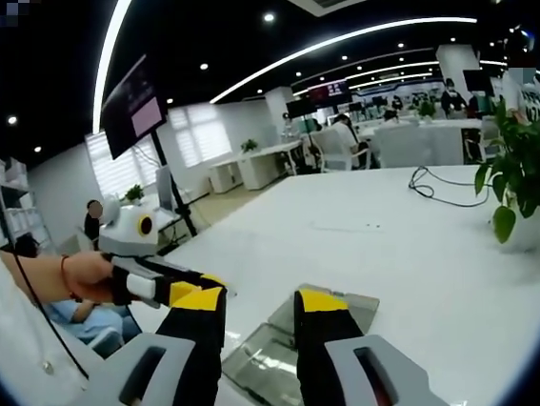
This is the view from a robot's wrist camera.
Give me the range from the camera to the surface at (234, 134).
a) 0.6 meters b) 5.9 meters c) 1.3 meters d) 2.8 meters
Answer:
b
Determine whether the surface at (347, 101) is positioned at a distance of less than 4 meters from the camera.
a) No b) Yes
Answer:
b
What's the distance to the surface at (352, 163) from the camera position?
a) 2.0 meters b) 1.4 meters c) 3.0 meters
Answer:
a
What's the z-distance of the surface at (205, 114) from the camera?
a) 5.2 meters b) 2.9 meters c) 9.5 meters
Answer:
a
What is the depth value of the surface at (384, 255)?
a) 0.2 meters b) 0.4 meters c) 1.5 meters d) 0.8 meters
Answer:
b
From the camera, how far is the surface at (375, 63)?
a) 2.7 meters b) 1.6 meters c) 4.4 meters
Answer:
c
